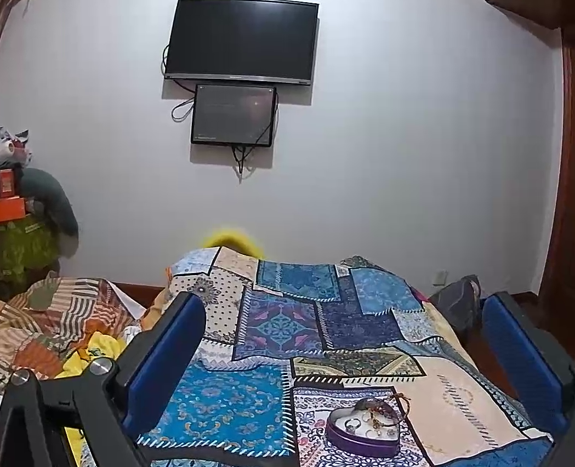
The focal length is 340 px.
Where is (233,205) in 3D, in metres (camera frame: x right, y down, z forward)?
(-0.273, -0.137, 1.671)

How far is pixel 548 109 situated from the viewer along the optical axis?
1.636m

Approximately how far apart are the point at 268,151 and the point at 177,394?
52.20 inches

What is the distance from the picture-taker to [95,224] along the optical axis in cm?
164.0

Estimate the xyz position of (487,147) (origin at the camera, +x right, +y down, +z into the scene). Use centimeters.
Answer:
(116.6, -49.3, 168.0)

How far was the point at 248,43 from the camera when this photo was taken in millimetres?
1407

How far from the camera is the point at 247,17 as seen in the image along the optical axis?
4.500 feet

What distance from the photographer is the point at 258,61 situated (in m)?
1.433

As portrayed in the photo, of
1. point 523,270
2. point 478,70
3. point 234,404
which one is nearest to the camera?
point 234,404

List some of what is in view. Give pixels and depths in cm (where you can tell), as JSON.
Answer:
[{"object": "purple heart-shaped jewelry box", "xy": [364, 432], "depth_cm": 38.1}, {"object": "TV", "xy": [241, 41], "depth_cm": 140.3}, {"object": "thin chain", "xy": [407, 400]}, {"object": "patchwork bedspread", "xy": [245, 406], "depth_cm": 47.4}]

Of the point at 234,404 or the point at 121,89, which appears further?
the point at 121,89

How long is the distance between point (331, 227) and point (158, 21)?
4.720 ft

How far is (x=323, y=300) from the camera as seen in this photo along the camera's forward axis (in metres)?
0.971

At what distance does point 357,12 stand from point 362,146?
28.78 inches

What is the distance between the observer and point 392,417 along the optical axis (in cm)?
40.4

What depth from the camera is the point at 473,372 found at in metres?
0.560

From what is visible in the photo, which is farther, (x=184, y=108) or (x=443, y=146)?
(x=443, y=146)

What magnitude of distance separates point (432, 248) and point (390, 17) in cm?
133.0
